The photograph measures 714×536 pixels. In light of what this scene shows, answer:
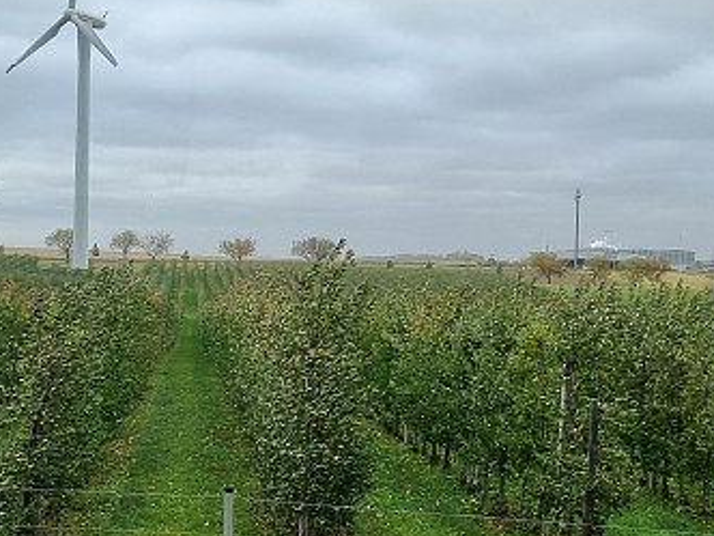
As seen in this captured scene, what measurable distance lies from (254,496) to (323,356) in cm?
400

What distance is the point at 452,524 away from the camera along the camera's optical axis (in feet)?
64.7

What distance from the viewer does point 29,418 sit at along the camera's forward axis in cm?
1672

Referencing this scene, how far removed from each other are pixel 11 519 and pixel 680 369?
50.0 ft

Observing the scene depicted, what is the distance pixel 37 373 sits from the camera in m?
16.9

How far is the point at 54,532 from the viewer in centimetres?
1668

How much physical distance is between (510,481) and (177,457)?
9467mm

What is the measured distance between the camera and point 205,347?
5521cm

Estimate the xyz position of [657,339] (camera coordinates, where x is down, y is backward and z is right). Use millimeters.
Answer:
(1767, -22357, 7393)

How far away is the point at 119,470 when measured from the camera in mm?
23275

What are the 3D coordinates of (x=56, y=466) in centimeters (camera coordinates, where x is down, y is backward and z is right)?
(377, -1686, -572)

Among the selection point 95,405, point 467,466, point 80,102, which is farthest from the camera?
point 80,102

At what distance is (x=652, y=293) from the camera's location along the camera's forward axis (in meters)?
33.1

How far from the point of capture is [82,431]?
18197 mm

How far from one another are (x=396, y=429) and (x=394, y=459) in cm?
476

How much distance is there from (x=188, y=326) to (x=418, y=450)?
4915 centimetres

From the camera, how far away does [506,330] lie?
22.9m

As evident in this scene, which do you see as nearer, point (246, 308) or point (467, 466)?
point (467, 466)

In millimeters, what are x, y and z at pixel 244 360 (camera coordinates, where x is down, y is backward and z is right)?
(2937, -28207, -3582)

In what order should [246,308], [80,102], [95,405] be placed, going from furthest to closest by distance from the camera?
1. [80,102]
2. [246,308]
3. [95,405]

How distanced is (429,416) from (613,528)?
7.19 meters

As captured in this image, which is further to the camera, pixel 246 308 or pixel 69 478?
pixel 246 308

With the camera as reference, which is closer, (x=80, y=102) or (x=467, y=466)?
(x=467, y=466)
